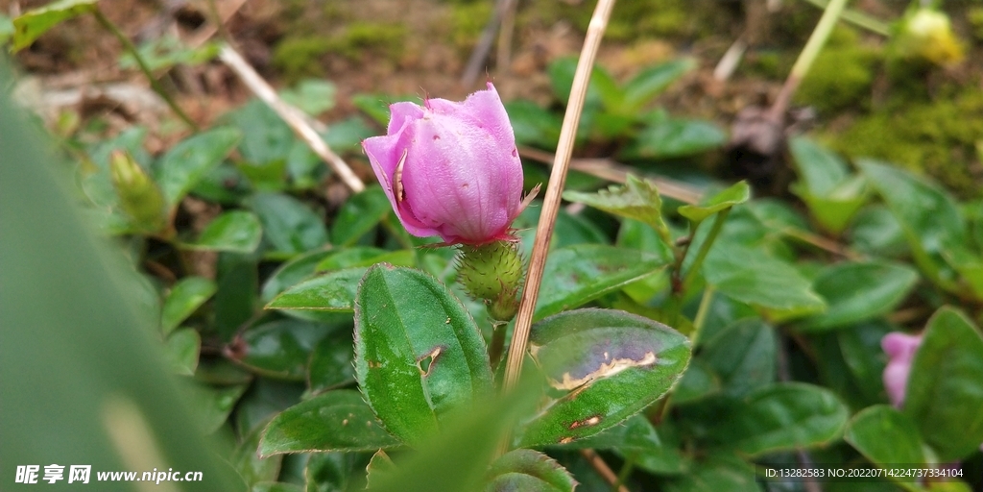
Q1. Depth reading at the flower bud at <450, 167>? [mm]
A1. 96mm

Q2. how wide would u say the flower bud at <450, 167> is
[mm]
A2. 24mm

Q3. camera to the green leaf at <416, 351> distance pls
[mm]
A3. 99mm

Q4. What's the actual width across the green leaf at <416, 351>? [mm]
A4. 18mm

Q5. how far the flower bud at <450, 167> from the dry twig at <289, 116>
[mm]
A5. 101mm

